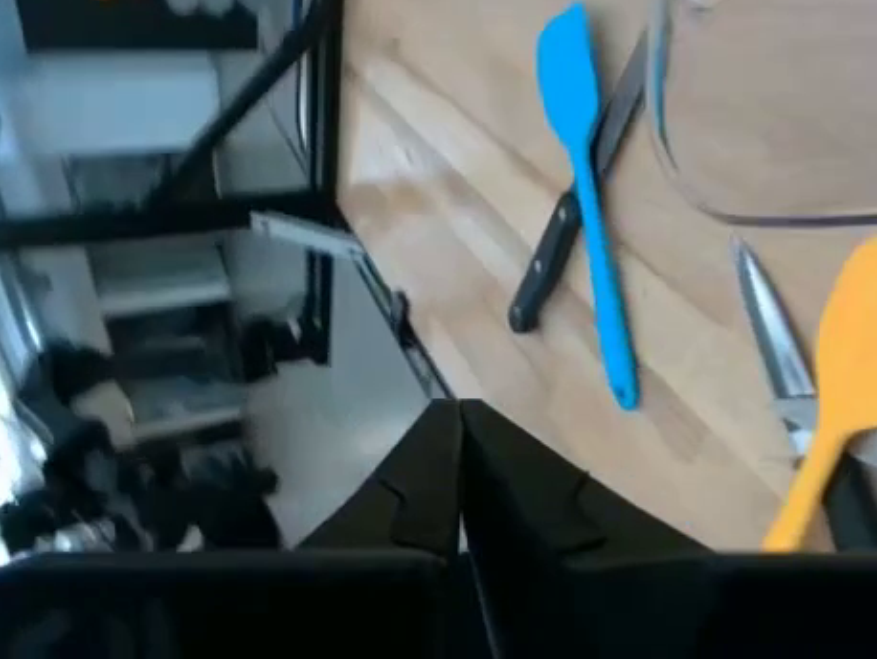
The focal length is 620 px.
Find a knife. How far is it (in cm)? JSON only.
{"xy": [558, 238], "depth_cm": 34.9}
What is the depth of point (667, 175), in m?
0.280
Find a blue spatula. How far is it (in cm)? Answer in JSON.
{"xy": [567, 75], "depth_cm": 31.3}
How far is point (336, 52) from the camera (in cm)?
67.0
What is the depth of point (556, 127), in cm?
32.7
